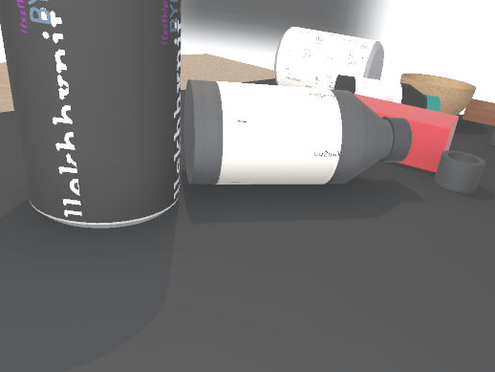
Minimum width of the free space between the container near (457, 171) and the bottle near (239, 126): 4cm
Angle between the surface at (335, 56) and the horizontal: 62 deg
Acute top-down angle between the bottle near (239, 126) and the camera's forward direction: 76 deg
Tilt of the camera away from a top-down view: 67 deg
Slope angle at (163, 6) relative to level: 90 deg
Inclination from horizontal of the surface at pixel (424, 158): 90 deg
